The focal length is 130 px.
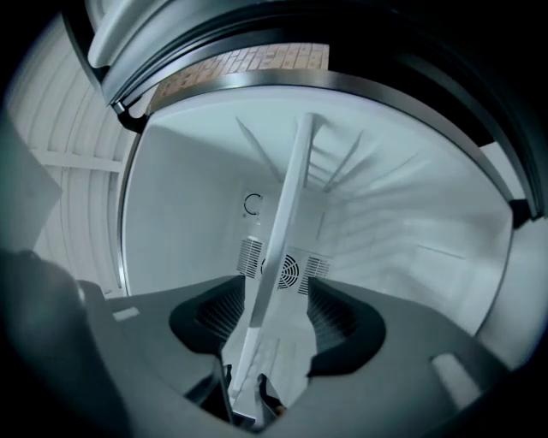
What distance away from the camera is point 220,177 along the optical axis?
20.8 cm

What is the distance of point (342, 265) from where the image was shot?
0.764 ft

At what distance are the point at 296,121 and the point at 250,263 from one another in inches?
10.61

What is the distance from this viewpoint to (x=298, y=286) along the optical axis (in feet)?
0.82

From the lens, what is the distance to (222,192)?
224 millimetres

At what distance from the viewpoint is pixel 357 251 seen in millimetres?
227

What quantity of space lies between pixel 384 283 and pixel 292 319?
8.68 inches

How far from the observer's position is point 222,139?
0.352 ft

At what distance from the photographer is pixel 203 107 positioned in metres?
0.07

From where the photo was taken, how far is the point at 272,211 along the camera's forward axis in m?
0.26

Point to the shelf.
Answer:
(287, 230)

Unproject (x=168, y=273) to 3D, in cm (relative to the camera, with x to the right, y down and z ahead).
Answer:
(-14.7, 8.0, 14.0)

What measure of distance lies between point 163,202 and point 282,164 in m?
0.15

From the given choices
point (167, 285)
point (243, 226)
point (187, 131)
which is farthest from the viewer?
point (243, 226)

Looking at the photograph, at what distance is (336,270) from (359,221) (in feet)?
0.35

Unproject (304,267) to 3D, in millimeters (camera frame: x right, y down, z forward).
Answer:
(60, 105, 247)

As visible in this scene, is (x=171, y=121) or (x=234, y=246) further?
(x=234, y=246)

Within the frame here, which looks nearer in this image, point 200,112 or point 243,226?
point 200,112
